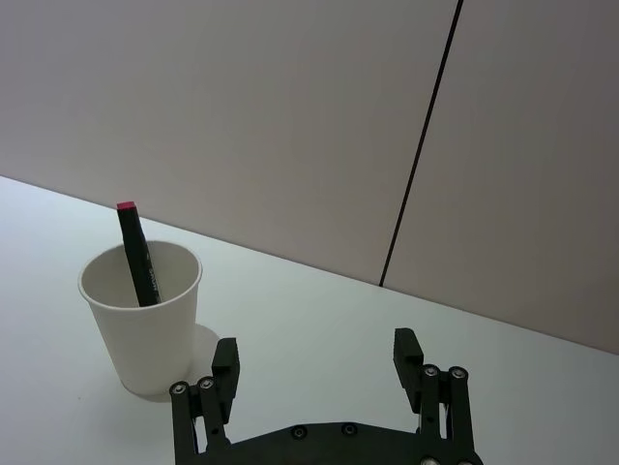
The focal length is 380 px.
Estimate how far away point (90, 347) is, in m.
0.365
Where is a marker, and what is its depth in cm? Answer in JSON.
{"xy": [136, 249], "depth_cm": 31.3}
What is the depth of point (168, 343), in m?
0.295
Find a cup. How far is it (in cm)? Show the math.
Pixel: (149, 339)
Edges: (102, 336), (196, 293)
Size in pixels = √((196 − 102)² + (336 − 293)²) = 103 px
True size ≈ 7.6 cm
Distance = focal length × true size ÷ size in pixels = 380 × 7.6 ÷ 103 = 28.0 cm
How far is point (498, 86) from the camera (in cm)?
34.9
